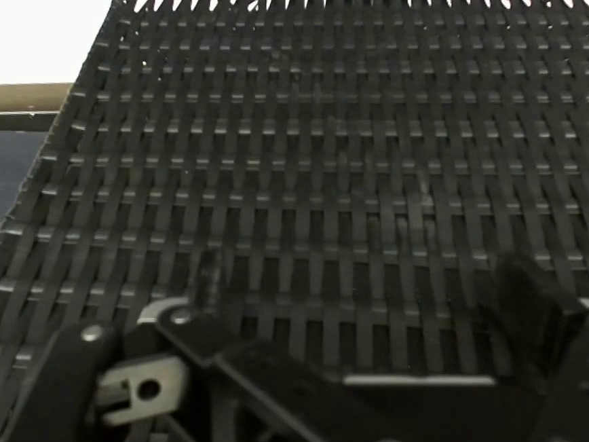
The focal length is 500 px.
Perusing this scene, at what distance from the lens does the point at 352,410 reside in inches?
3.12

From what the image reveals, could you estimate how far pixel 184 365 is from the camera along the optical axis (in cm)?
10.9

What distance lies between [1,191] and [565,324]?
33.8cm

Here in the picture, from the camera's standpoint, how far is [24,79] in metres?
0.394

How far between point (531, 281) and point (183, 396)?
99 millimetres

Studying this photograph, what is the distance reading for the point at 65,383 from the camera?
3.57 inches

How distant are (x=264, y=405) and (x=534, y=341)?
91mm

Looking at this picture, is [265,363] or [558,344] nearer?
[265,363]

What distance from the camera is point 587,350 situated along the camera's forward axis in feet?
0.333

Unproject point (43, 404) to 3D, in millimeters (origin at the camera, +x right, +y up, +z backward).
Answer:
(-44, -32, -86)

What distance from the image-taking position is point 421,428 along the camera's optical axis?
8.7 cm

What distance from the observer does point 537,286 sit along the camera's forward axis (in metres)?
0.140

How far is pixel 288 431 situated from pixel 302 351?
0.094 meters

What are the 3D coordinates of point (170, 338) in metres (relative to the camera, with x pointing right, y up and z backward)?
(-0.027, -0.026, -0.108)

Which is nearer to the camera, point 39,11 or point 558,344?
point 558,344

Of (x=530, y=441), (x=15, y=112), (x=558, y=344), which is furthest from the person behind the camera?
(x=15, y=112)

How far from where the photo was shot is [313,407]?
8.2 cm

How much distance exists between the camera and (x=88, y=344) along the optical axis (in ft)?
0.333

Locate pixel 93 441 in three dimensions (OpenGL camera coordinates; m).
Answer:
(-0.034, -0.037, -0.082)

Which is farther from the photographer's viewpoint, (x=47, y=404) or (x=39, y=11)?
(x=39, y=11)

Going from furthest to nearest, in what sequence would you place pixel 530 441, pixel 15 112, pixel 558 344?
1. pixel 15 112
2. pixel 558 344
3. pixel 530 441

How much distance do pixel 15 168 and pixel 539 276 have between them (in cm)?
33.6
